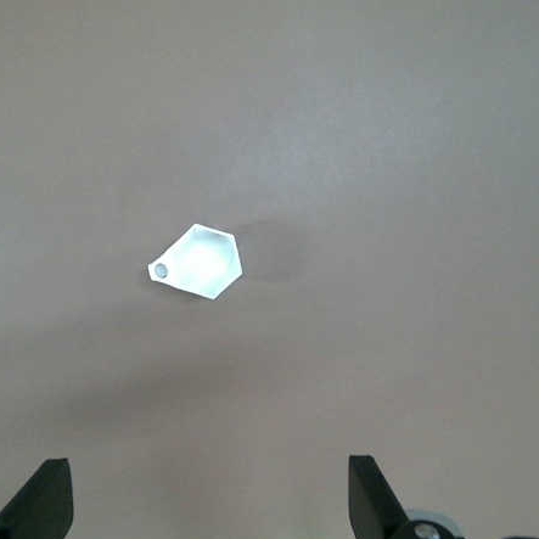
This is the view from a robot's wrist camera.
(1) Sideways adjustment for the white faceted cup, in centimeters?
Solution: The horizontal offset in the image from the tool tip to the white faceted cup is 4.1 cm to the left.
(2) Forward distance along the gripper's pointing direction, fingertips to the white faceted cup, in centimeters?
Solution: The fingertips would draw even with the white faceted cup after a forward move of 44.4 cm.
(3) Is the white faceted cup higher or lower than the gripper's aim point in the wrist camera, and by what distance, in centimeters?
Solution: In the gripper's frame, the white faceted cup sits relative to its pointing line, up or down, at 4.7 cm up.
